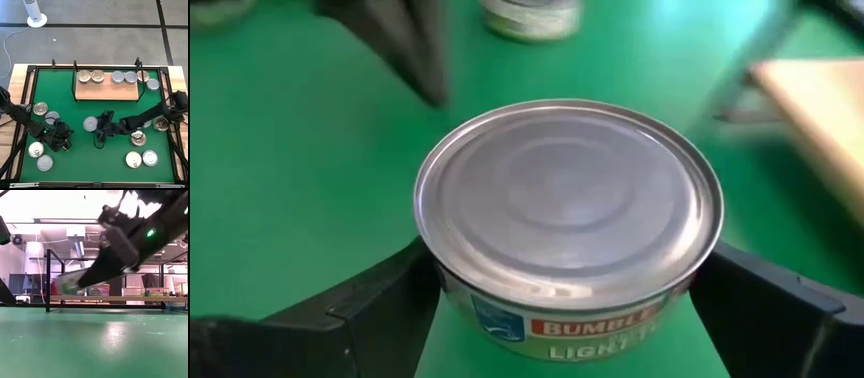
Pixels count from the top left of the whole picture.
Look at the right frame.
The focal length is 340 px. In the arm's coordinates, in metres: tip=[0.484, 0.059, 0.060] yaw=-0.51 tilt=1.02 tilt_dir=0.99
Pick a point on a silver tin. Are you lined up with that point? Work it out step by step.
Silver tin: pixel (566, 219)
Spot straight below the gripper: (563, 247)
Error right in the image ~ -0.003 m
Error up in the image ~ -0.004 m
Image right, in the arm's axes = (cos(yaw), sin(yaw)) = (cos(-0.51), sin(-0.51)) = (0.873, -0.488)
Image up, in the arm's axes = (-sin(yaw), cos(yaw)) = (0.488, 0.873)
Move = error right * image right + error up * image up = -0.003 * (0.873, -0.488) + (-0.004) * (0.488, 0.873) = (-0.005, -0.002) m
New position = tip + move = (0.484, 0.059) + (-0.005, -0.002) = (0.479, 0.057) m
Length of the move = sqrt((-0.005)**2 + (-0.002)**2) = 0.005 m
Lined up (within 0.02 m)? 0.005 < 0.02, so yes
